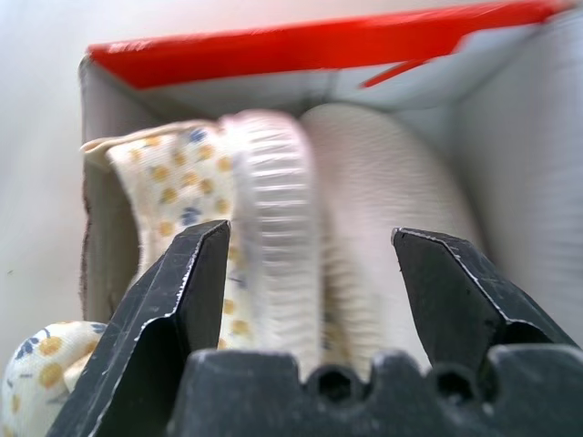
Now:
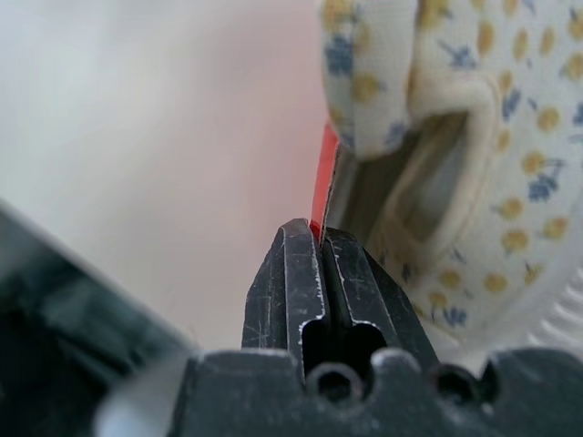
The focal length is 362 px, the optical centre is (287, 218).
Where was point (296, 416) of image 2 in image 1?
on the gripper
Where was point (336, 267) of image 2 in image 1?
on the gripper
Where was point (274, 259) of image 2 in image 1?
on the gripper
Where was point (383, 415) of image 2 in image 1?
on the gripper
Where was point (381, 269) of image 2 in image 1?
on the gripper
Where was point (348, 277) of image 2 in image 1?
on the gripper
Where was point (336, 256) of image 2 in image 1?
on the gripper
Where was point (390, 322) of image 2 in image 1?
on the gripper
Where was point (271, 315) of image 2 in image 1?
on the gripper
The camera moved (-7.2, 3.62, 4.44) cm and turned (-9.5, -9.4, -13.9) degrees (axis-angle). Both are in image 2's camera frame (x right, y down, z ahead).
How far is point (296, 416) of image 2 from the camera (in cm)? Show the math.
Same point in image 1: it moves with the camera, so can't triangulate
Estimated depth ≈ 4.5 cm
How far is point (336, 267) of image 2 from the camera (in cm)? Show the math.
Same point in image 1: it moves with the camera, so can't triangulate
Estimated depth ≈ 7.1 cm
